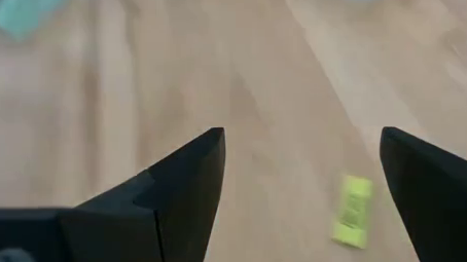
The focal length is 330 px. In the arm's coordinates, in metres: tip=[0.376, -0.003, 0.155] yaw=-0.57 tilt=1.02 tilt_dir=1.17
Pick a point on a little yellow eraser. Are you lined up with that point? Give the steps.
Little yellow eraser: at (349, 231)
Spot straight below the gripper: (343, 238)
Error right in the image ≈ 0.005 m
Error up in the image ≈ 0.004 m
Image right, in the arm's axes = (cos(yaw), sin(yaw)) = (cos(-0.57), sin(-0.57)) = (0.842, -0.540)
Image up, in the arm's axes = (-sin(yaw), cos(yaw)) = (0.540, 0.842)
Move = error right × image right + error up × image up = 0.005 × (0.842, -0.540) + 0.004 × (0.540, 0.842) = (0.006, 0.001) m
Target = tip + move = (0.376, -0.003) + (0.006, 0.001) = (0.382, -0.002) m
Distance to move = √(0.006² + 0.001²) = 0.006 m
Lined up (within 0.02 m)? 0.006 < 0.02, so yes
